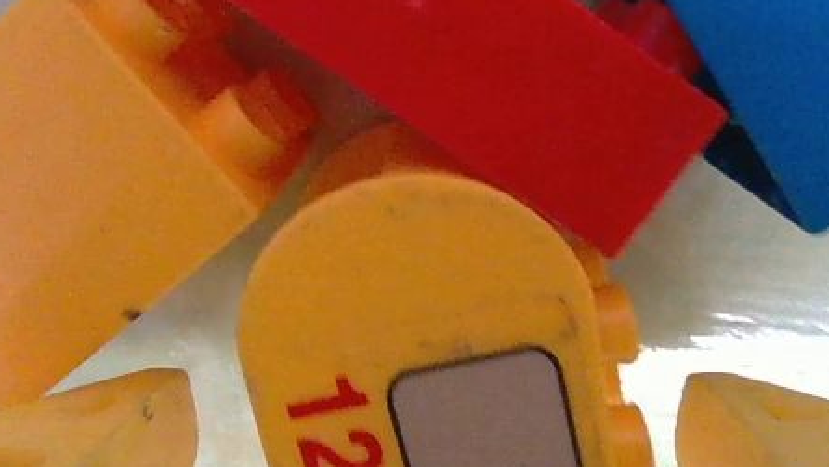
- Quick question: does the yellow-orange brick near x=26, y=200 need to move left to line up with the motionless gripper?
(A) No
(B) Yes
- (A) No
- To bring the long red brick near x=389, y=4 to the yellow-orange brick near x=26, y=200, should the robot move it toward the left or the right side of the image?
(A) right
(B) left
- (B) left
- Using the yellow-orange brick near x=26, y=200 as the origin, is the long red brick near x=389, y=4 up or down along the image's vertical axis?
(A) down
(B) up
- (B) up
